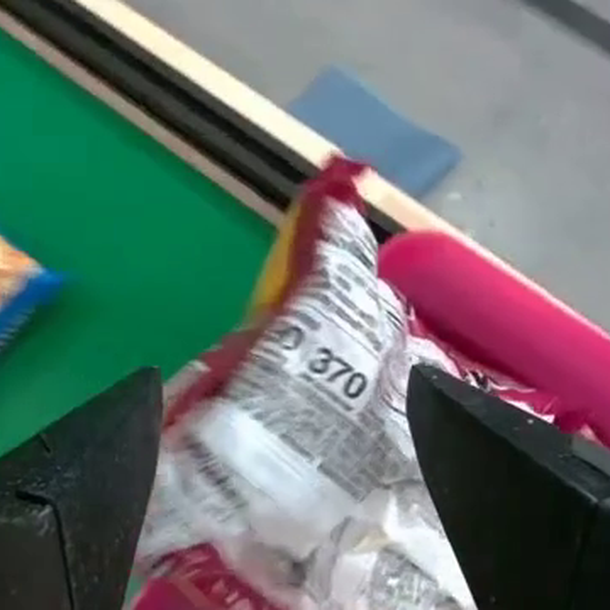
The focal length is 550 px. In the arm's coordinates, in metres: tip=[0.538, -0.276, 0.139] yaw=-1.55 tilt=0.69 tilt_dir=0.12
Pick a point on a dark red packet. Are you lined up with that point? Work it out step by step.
Dark red packet: at (317, 407)
Going straight down, the gripper lands at: (298, 396)
Gap right in the image ≈ 0.004 m
Gap up in the image ≈ -0.002 m
Image right, in the arm's axes = (cos(yaw), sin(yaw)) = (cos(-1.55), sin(-1.55)) = (0.021, -1.000)
Image up, in the arm's axes = (-sin(yaw), cos(yaw)) = (1.000, 0.021)
Move = gap right × image right + gap up × image up = 0.004 × (0.021, -1.000) + (-0.002) × (1.000, 0.021) = (-0.002, -0.004) m
Goal = tip + move = (0.538, -0.276) + (-0.002, -0.004) = (0.536, -0.280) m
Length of the move = √((-0.002)² + (-0.004)²) = 0.004 m
Lined up (within 0.02 m)? 0.004 < 0.02, so yes
